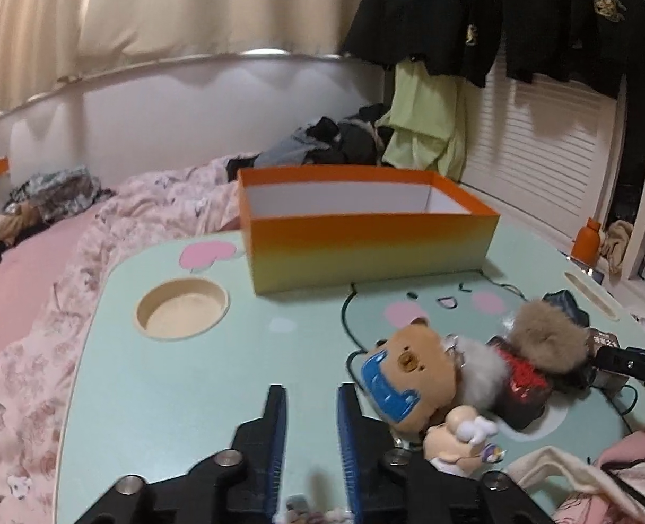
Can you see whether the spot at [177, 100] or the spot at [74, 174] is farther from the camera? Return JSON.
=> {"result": "spot at [177, 100]"}
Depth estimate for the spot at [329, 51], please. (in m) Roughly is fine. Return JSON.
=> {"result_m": 1.3}
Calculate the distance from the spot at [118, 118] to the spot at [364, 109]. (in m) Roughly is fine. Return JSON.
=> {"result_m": 1.1}
